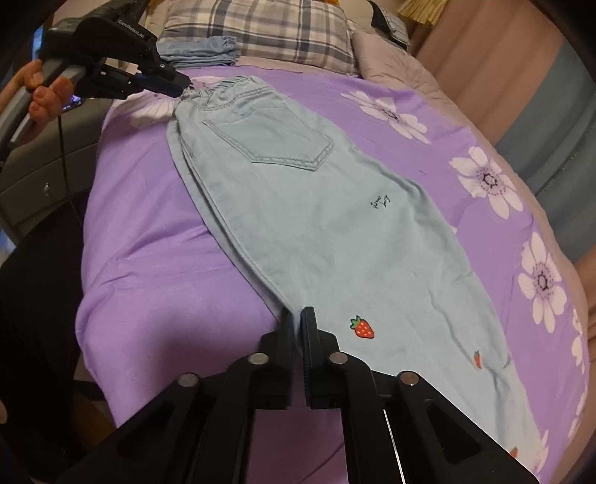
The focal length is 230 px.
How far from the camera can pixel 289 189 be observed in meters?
0.17

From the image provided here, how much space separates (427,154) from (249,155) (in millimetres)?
413

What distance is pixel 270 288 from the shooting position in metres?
0.13

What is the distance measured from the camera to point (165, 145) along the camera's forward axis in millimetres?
171

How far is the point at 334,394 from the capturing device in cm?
6.5

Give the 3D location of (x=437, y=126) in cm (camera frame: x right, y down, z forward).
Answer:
(40.2, -36.9, 49.2)

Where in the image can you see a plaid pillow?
(260, 29)

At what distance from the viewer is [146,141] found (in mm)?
168

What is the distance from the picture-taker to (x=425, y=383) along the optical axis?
0.199 ft

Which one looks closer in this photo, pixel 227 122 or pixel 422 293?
pixel 422 293

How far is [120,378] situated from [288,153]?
0.21 meters

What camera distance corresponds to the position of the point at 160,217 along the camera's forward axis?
0.432 ft

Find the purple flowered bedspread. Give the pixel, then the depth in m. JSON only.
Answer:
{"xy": [148, 231], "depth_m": 0.124}

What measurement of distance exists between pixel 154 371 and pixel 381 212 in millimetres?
206

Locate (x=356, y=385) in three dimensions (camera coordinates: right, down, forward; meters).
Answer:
(0.019, 0.041, 0.063)

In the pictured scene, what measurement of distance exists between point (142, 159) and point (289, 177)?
0.13 metres

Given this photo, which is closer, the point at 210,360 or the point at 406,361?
the point at 210,360

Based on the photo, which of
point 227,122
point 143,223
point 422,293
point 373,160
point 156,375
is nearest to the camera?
point 156,375

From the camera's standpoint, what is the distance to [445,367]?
0.446 feet
